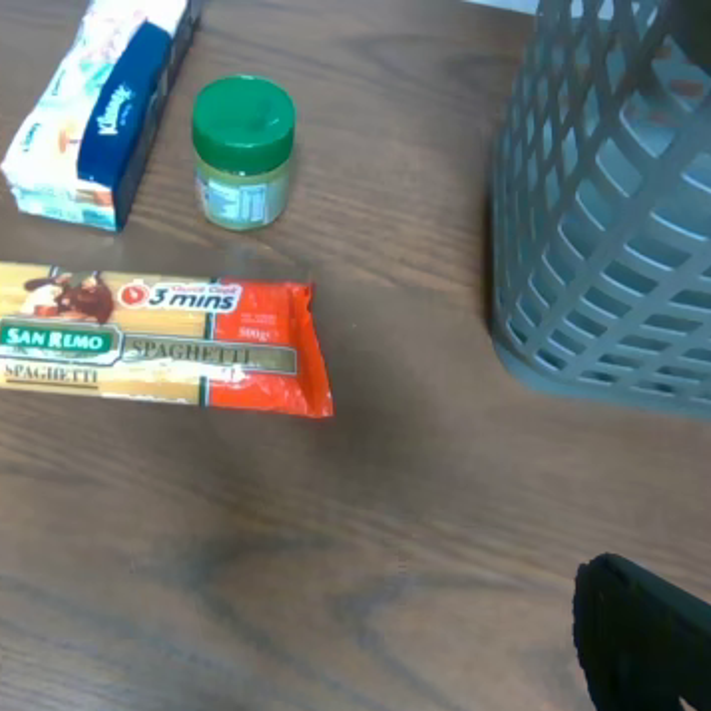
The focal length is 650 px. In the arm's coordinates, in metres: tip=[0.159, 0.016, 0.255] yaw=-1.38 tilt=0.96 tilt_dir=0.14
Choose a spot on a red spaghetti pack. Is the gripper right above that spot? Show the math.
Red spaghetti pack: at (60, 333)
Going straight down, the gripper lands at: (222, 676)
Error right in the image ≈ -0.103 m
Error up in the image ≈ 0.181 m
Image right, in the arm's axes = (cos(yaw), sin(yaw)) = (cos(-1.38), sin(-1.38)) = (0.190, -0.982)
Image up, in the arm's axes = (-sin(yaw), cos(yaw)) = (0.982, 0.190)
Move = error right × image right + error up × image up = -0.103 × (0.190, -0.982) + 0.181 × (0.982, 0.190) = (0.158, 0.136) m
Goal = tip + move = (0.159, 0.016) + (0.158, 0.136) = (0.317, 0.152) m
Distance to move = √(0.158² + 0.136²) = 0.208 m
Lined up (within 0.02 m)? 0.208 ≥ 0.02, so no
